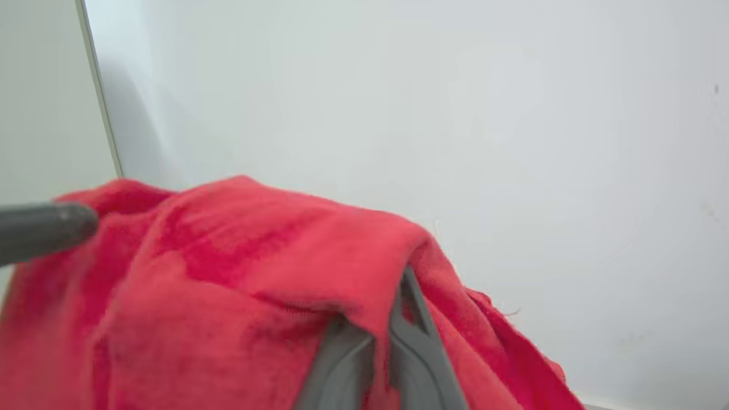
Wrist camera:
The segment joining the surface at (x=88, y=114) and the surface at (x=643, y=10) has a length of 91 cm.
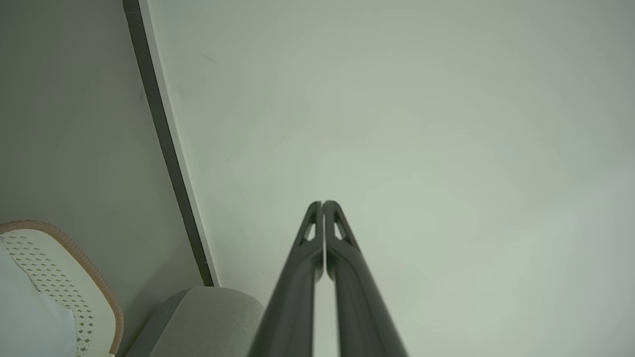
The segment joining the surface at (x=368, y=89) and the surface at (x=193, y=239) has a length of 78 cm.
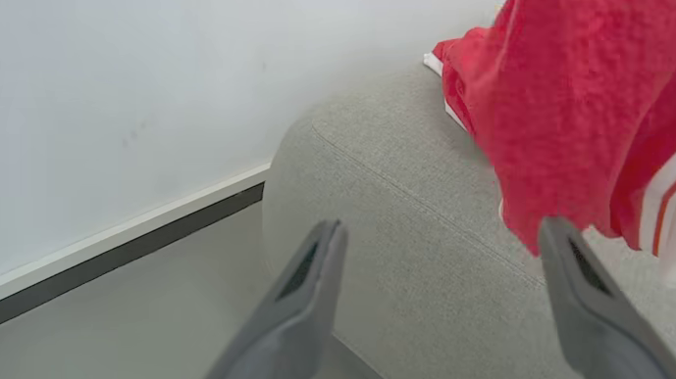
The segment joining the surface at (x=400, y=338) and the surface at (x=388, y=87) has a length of 28 cm.
